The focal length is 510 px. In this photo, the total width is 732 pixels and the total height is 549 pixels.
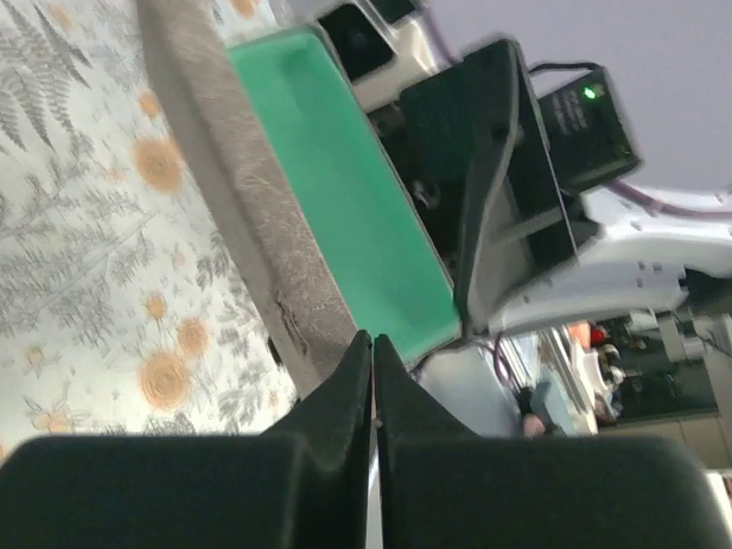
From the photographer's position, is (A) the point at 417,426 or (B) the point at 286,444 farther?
(A) the point at 417,426

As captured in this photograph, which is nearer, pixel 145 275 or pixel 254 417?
pixel 145 275

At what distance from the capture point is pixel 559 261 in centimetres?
21.8

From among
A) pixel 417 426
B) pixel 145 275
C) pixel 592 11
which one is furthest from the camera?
pixel 592 11

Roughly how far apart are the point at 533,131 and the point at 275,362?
0.326m

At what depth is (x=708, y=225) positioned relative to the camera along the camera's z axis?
15.49 inches

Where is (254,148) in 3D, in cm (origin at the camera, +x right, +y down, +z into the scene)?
(-3.4, -3.9, 15.8)

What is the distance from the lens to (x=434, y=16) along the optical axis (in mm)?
694

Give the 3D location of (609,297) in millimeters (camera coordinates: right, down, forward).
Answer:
(238, 22, 488)

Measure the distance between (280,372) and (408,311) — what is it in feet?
0.989

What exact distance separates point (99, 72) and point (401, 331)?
34.5 centimetres

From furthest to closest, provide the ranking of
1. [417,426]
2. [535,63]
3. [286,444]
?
[535,63] > [417,426] > [286,444]

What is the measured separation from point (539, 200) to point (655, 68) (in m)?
0.581

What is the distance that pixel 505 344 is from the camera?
1027 millimetres

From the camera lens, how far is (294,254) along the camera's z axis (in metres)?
0.154

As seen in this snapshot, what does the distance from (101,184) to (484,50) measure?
0.288m

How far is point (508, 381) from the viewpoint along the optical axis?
98.3 centimetres

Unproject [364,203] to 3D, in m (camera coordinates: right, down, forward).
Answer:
(0.000, -0.027, 0.198)

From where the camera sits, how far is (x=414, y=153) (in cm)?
24.5

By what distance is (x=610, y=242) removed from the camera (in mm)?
378

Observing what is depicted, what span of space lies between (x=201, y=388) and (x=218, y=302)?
2.93 inches

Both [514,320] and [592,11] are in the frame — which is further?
[592,11]

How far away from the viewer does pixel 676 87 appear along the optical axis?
65.6 centimetres
